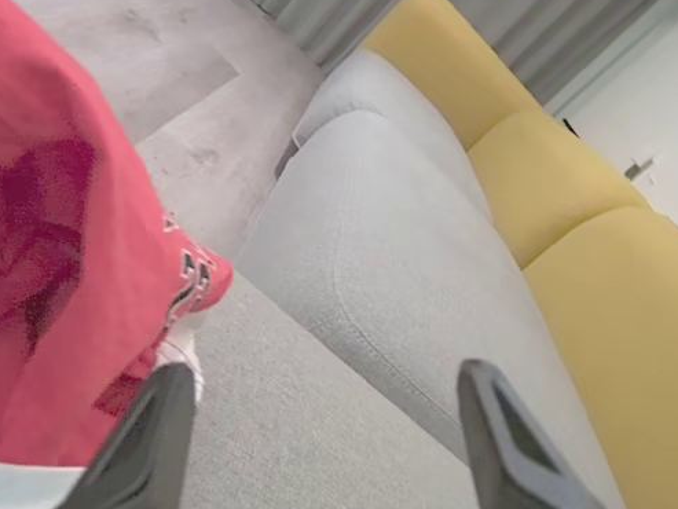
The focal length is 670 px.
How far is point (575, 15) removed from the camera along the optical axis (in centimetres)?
345.7

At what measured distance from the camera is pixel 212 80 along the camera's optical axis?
2.018m

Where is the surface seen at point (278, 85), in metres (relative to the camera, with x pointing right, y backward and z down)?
(-0.226, -2.591, -0.621)

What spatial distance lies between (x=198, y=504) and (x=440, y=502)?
0.203m

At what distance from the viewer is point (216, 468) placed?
0.863ft

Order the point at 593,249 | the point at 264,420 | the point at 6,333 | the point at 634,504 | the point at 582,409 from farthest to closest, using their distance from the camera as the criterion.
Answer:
the point at 593,249
the point at 582,409
the point at 634,504
the point at 264,420
the point at 6,333

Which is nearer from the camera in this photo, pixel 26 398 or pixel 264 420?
pixel 26 398

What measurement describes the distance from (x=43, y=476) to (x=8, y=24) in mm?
95

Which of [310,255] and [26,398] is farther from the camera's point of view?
[310,255]

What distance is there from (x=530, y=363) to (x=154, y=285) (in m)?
0.814

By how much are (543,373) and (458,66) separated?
198.7 centimetres

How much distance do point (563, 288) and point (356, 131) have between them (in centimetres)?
58.3

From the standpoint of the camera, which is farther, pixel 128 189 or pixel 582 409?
pixel 582 409

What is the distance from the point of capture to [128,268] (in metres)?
0.150

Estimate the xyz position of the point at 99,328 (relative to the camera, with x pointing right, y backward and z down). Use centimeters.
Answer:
(-5.2, -14.4, 1.6)

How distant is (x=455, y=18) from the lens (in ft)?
9.039

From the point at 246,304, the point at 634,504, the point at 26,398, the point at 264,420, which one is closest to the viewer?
the point at 26,398

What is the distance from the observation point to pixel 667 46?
9.513 ft

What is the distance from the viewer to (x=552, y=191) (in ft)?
6.212

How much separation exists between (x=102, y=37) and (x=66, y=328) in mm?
1617

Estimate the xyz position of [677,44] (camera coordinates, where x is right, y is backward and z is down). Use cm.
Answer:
(137.7, -285.3, -84.7)

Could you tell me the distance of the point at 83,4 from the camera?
165.4 cm

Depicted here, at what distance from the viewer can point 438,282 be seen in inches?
32.80
